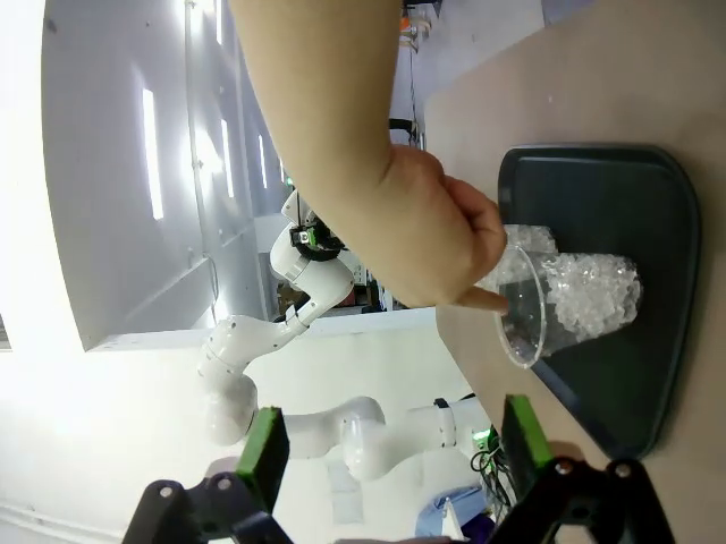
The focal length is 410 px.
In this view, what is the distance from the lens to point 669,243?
0.793ft

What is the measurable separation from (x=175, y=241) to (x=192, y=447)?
199.7 cm

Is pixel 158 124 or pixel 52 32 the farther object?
pixel 158 124

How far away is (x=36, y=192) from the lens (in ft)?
4.757

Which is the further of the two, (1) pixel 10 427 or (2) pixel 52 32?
(2) pixel 52 32

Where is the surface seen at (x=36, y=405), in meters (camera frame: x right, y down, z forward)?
(-1.179, 0.444, 1.159)

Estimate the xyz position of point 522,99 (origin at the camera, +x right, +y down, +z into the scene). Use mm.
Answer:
(219, -244, 476)

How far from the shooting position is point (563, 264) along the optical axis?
283mm

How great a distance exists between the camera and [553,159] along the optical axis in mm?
395

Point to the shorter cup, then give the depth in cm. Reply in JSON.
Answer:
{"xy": [573, 298], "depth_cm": 27.1}

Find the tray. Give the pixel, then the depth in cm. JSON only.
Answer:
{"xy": [641, 204], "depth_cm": 26.9}

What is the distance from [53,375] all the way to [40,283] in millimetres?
614

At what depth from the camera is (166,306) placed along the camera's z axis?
262.7 cm

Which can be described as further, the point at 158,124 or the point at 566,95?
the point at 158,124

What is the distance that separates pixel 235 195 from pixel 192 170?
967mm

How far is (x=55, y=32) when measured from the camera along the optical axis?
4.558 feet

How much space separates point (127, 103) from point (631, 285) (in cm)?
276.6

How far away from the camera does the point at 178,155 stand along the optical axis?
2.910 meters

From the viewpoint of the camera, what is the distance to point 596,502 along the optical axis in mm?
80
